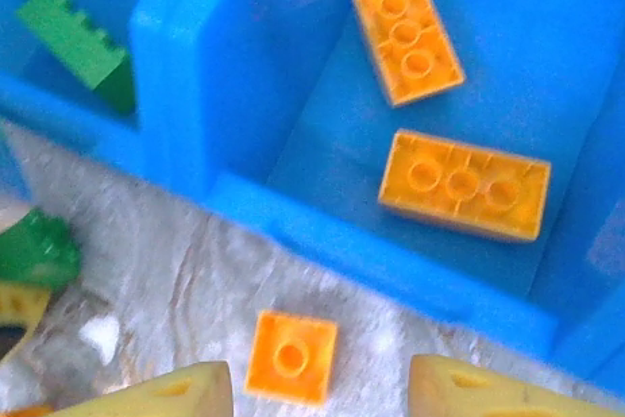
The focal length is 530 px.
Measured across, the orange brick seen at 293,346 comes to 3 cm.
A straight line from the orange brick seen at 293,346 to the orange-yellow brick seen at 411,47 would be 14 cm long.
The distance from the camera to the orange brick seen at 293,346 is 21 cm.
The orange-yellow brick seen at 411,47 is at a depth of 24 cm.
